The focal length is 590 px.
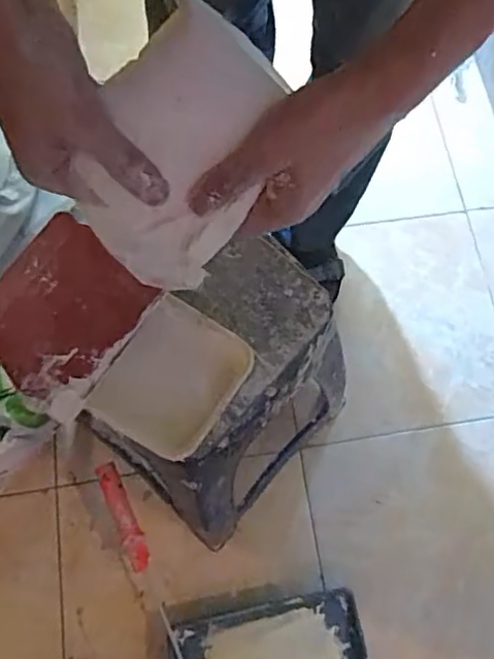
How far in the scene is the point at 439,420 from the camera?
3.297ft

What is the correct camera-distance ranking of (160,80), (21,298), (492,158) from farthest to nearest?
(492,158) > (21,298) > (160,80)

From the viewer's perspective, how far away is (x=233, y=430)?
0.54 meters

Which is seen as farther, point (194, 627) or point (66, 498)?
point (66, 498)

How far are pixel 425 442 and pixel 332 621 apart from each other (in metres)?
0.33

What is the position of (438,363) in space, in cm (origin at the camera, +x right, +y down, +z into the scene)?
(34.4, 6.1, 103.8)

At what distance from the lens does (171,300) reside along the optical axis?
518 mm

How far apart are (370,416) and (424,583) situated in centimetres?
27.6

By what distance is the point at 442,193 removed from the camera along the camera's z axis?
3.800 ft

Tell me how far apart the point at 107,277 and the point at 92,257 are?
26 millimetres

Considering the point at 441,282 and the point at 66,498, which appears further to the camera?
the point at 441,282

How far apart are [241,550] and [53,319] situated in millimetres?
587

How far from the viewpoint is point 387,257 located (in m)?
1.13

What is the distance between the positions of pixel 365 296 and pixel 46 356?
0.69 meters

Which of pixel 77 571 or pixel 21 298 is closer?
pixel 21 298

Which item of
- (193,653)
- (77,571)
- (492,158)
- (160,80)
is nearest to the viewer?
(160,80)

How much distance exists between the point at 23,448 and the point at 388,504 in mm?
575

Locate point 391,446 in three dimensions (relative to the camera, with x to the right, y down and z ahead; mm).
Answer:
(248, 200, 998)

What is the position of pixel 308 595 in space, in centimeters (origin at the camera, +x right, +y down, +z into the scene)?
(9.2, 39.5, 86.9)

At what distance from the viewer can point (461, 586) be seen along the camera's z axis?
0.90m

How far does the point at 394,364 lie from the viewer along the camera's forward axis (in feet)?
3.41

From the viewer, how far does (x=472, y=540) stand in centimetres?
92.4

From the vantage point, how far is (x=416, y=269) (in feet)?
3.65
